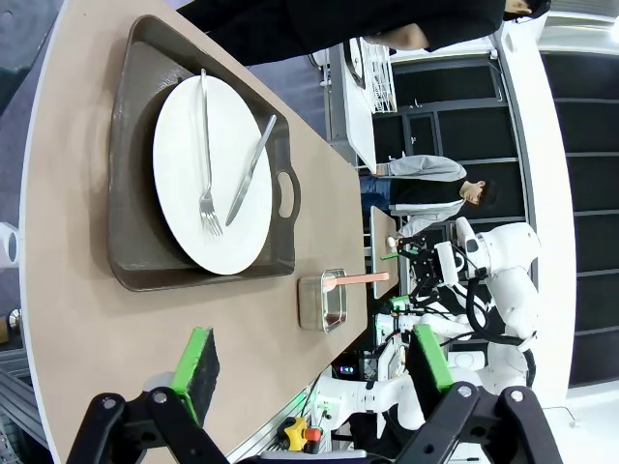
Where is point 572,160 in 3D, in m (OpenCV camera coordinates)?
(3.034, -0.880, 3.180)

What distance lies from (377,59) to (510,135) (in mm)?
2764

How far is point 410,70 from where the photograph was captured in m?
4.213

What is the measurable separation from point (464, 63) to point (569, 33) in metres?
1.540

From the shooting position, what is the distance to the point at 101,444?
2.92 inches

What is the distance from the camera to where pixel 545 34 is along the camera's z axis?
311.6 centimetres

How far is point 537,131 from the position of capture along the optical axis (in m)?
3.331

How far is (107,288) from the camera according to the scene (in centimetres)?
28.4

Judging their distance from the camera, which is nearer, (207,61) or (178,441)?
(178,441)

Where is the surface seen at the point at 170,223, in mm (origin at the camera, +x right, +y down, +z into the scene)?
(-139, -14, 339)

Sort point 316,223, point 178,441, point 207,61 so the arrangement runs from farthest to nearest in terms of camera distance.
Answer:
point 316,223 > point 207,61 > point 178,441

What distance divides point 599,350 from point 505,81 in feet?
11.450

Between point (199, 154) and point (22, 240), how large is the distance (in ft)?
0.783

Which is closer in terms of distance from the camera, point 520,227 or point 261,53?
point 520,227

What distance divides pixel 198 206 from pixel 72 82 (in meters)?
0.204

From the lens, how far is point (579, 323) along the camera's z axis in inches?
122.60

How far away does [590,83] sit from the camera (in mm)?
3026

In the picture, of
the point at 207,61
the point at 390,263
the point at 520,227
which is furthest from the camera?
the point at 390,263

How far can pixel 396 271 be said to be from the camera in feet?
9.528

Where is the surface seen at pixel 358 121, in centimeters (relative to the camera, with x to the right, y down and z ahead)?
(21.9, -50.9, 147.8)

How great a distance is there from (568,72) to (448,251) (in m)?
4.423

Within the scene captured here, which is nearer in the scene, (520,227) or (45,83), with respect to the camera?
(45,83)

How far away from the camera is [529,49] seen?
3312mm
